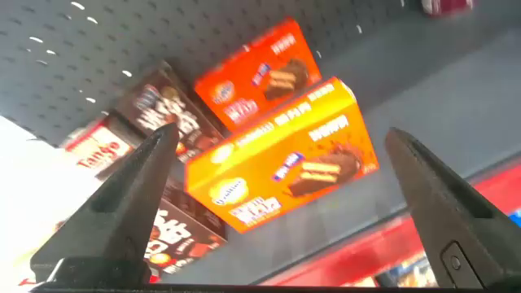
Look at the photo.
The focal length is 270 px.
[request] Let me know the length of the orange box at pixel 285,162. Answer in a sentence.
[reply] I'd guess 17.0 cm.
